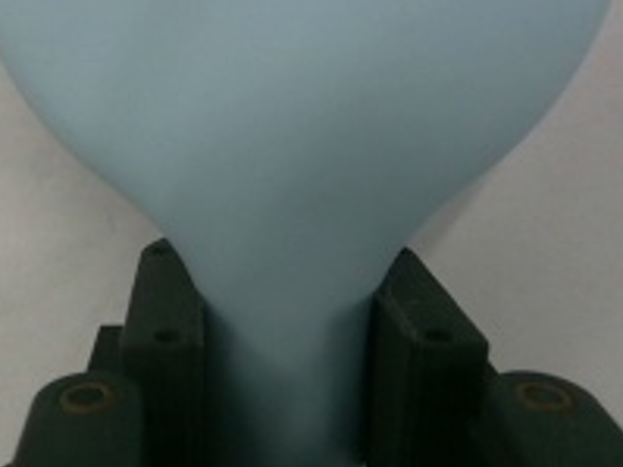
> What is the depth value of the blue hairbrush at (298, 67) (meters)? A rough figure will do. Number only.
0.07
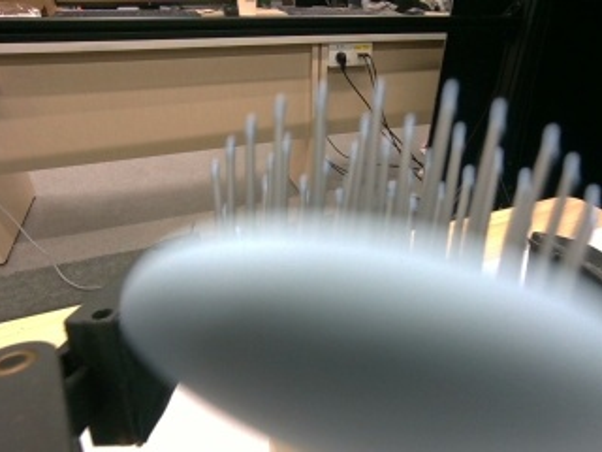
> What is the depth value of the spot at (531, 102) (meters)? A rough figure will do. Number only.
1.18
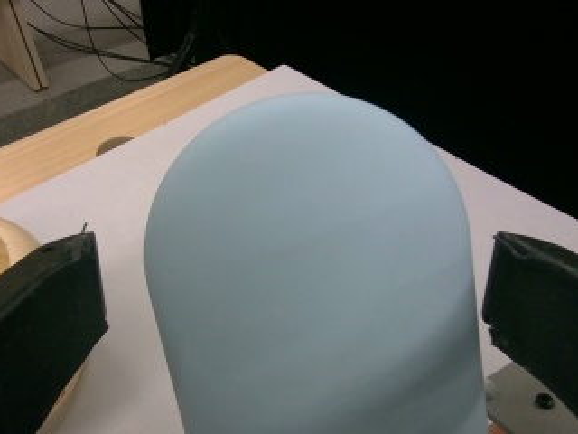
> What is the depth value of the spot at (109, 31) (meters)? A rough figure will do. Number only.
1.94
